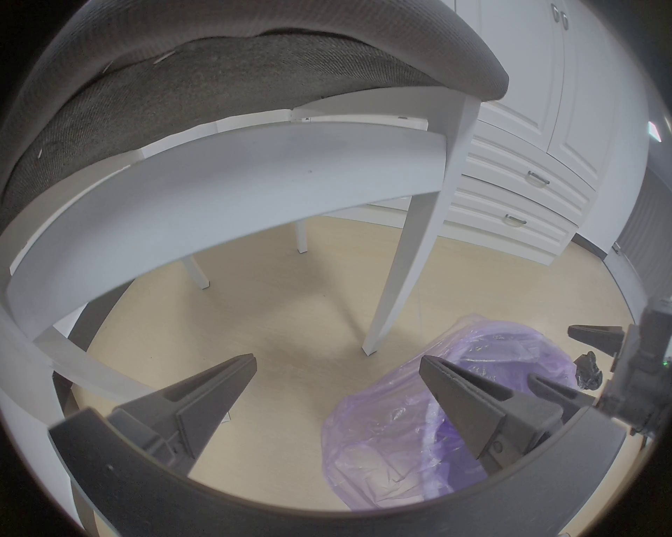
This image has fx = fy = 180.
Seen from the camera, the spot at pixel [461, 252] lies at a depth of 610 millimeters.
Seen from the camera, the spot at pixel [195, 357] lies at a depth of 331 millimeters.
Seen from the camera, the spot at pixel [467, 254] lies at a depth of 605 millimeters.
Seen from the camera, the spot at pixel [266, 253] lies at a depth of 581 millimeters.
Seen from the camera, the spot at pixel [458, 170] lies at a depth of 105 millimeters.
